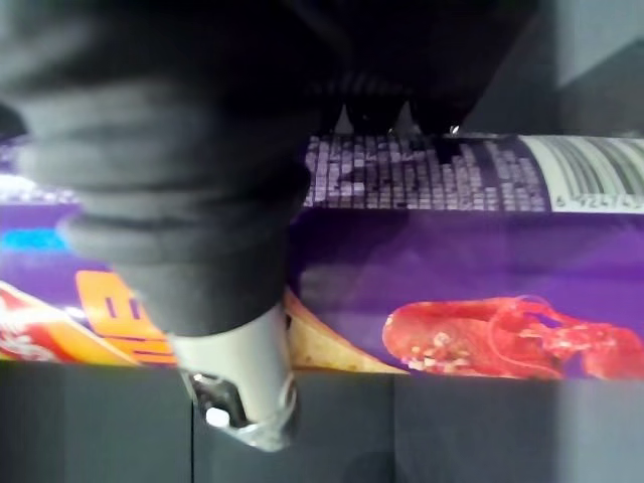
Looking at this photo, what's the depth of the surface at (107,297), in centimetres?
7 cm
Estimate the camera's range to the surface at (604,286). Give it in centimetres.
7 cm
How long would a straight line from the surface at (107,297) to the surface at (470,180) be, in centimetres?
9 cm
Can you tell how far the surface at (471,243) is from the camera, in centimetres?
7 cm
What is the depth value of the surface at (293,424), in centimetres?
8 cm
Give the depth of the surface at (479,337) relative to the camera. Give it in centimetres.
8 cm
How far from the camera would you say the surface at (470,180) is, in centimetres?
8 cm
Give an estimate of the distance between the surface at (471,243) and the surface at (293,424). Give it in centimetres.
7 cm
